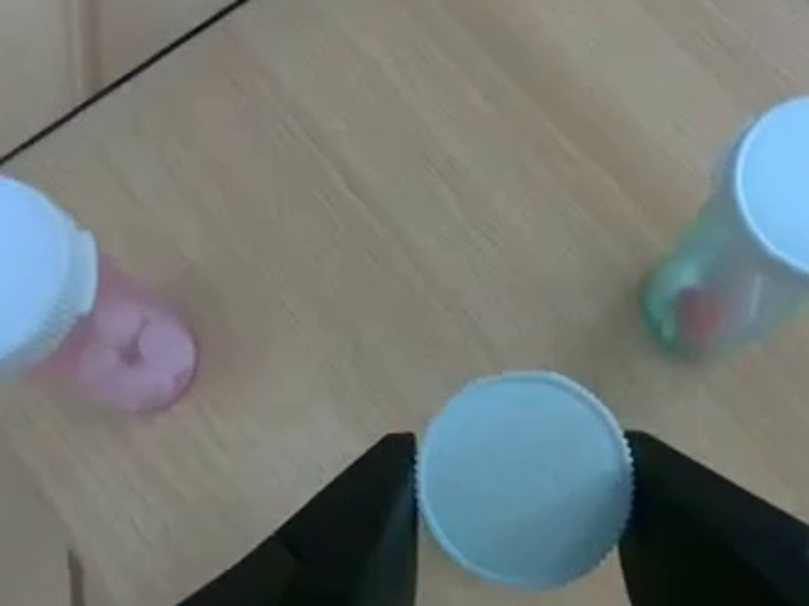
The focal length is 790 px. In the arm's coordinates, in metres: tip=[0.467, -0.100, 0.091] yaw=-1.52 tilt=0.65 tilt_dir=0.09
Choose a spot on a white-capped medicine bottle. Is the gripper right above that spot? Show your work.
White-capped medicine bottle: at (522, 475)
Going straight down, the gripper lands at: (533, 469)
Error right in the image ≈ -0.003 m
Error up in the image ≈ -0.003 m
Image right, in the arm's axes = (cos(yaw), sin(yaw)) = (cos(-1.52), sin(-1.52)) = (0.051, -0.999)
Image up, in the arm's axes = (-sin(yaw), cos(yaw)) = (0.999, 0.051)
Move = error right · image right + error up · image up = -0.003 · (0.051, -0.999) + (-0.003) · (0.999, 0.051) = (-0.003, 0.003) m
Goal = tip + move = (0.467, -0.100) + (-0.003, 0.003) = (0.464, -0.097) m
Distance to move = √((-0.003)² + 0.003²) = 0.004 m
Lined up (within 0.02 m)? 0.004 < 0.02, so yes
